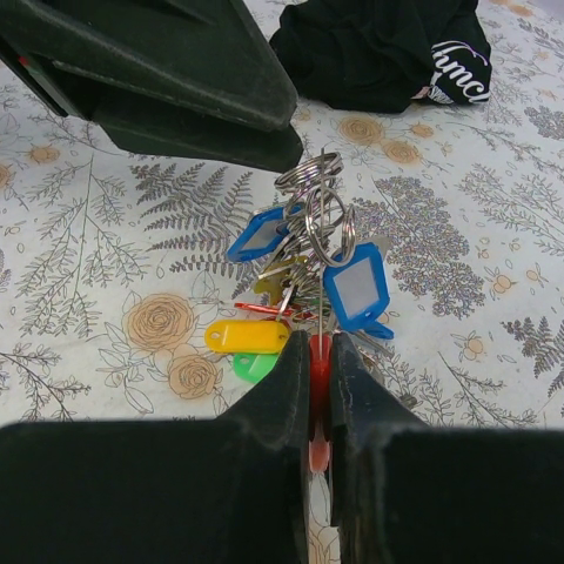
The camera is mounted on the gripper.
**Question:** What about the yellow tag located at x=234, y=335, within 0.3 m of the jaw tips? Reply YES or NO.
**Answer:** YES.

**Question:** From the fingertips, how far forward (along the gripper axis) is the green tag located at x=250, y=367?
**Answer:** Approx. 0.049 m.

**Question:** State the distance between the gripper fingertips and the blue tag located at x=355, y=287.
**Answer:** Approx. 0.028 m.

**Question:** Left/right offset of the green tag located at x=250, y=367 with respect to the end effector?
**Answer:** 0.040 m left.

